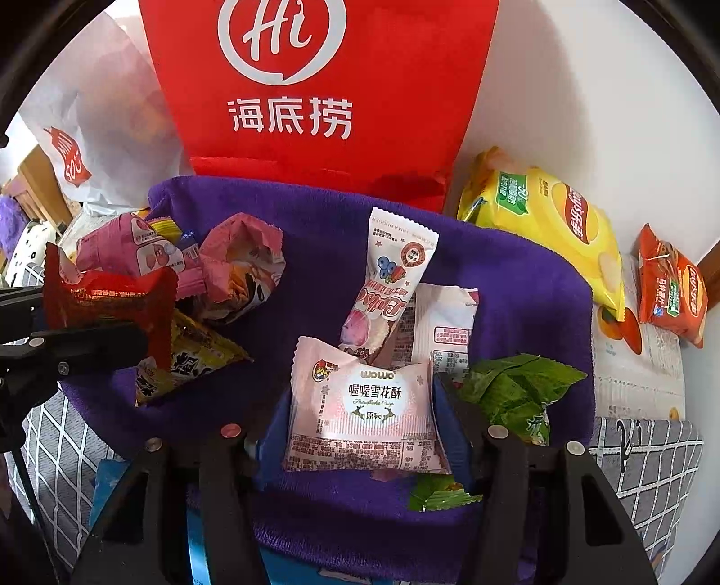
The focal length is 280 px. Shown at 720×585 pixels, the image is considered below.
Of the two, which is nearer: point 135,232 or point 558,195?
point 135,232

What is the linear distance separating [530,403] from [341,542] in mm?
117

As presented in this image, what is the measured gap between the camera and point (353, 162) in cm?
16.1

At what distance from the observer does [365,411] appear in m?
0.094

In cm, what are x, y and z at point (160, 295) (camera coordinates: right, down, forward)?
(-8.2, -0.4, 8.9)

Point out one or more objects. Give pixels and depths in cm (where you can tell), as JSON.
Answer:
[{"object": "red paper bag", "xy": [314, 89], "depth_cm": 12.2}, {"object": "yellow-black packet", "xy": [193, 356], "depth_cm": 12.7}, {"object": "red packet", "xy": [113, 301]}, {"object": "pale pink snowflake-crisp packet", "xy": [365, 405], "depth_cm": 9.4}, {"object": "purple cloth", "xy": [517, 279], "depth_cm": 16.8}, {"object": "long pink-white packet", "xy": [388, 287], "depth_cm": 13.6}]

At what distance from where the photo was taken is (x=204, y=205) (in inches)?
7.61

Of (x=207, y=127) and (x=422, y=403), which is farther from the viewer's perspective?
(x=207, y=127)

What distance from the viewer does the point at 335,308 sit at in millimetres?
170

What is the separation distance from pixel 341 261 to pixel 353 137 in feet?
0.269

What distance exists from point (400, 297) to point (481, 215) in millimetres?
100

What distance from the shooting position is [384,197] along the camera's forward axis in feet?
0.582

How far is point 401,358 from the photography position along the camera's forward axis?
0.142 metres

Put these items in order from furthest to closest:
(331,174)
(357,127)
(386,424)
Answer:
(331,174), (357,127), (386,424)

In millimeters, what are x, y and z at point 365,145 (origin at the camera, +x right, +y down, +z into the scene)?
(0, -97, 148)

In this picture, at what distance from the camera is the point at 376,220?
0.139 meters

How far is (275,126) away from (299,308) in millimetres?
124

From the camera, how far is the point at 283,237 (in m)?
0.192
